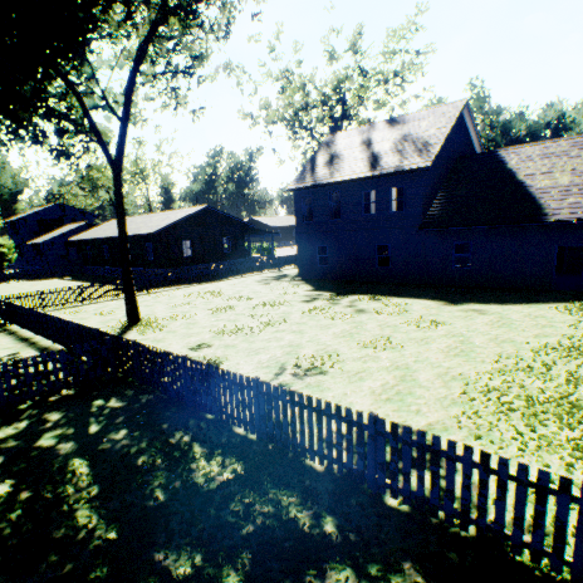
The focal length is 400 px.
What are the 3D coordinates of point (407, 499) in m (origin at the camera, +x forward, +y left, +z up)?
(5.71, -1.65, -2.98)

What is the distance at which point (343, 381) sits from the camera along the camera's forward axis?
10.7 meters

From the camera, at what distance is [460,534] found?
525cm

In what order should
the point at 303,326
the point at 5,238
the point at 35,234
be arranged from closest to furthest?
the point at 303,326 → the point at 5,238 → the point at 35,234

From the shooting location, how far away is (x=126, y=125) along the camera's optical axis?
57.3 feet

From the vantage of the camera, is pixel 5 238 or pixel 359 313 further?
pixel 5 238

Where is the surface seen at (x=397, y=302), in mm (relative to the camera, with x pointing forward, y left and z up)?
(20905, -5287, -614)

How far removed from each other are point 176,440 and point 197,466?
123cm

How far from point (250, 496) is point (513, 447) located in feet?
15.5

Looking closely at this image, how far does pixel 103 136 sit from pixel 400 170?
1706 cm

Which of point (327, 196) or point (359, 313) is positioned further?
point (327, 196)

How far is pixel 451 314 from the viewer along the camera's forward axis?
1759cm

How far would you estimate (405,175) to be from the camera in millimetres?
26078

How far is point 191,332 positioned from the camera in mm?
16792

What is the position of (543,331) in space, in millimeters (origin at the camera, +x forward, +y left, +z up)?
(14532, -8540, -1418)

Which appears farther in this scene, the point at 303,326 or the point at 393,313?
the point at 393,313

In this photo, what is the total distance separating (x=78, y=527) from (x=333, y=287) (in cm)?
2280

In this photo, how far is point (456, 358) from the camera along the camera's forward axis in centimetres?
1208

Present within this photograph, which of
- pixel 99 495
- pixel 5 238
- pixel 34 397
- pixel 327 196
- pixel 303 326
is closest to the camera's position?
pixel 99 495

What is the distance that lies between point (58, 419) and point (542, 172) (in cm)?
2617

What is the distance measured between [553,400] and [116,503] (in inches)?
354

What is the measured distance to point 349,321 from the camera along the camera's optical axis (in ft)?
57.1

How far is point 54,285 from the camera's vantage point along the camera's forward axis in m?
38.9
